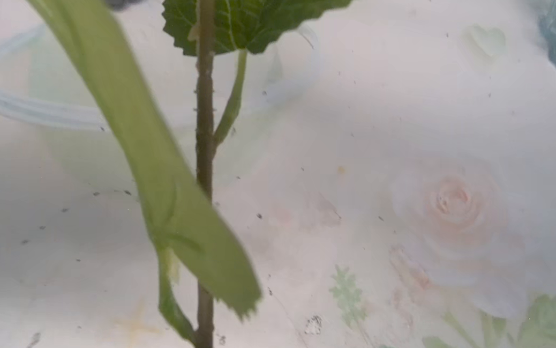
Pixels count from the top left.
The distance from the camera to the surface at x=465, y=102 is 33.5 centimeters.
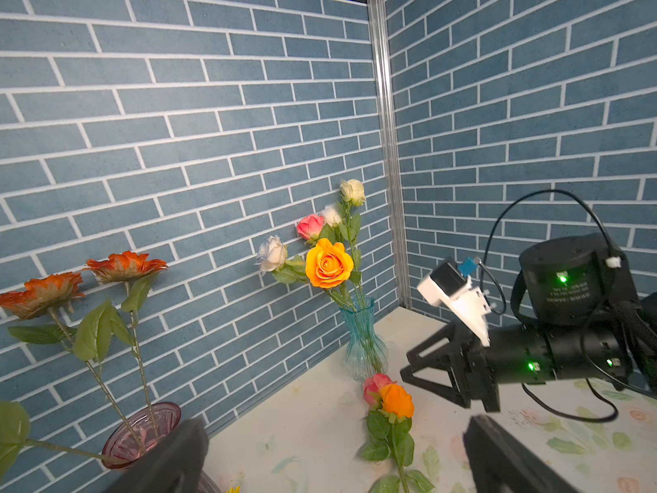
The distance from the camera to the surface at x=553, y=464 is 42.0 centimeters.
